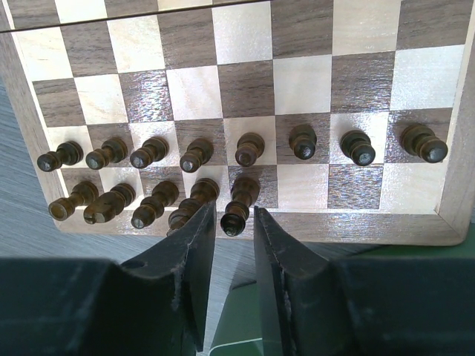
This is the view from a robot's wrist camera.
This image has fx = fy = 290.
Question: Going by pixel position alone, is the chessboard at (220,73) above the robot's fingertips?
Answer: Yes.

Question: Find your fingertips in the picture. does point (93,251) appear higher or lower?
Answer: Lower.

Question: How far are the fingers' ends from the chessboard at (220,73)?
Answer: 77 millimeters.

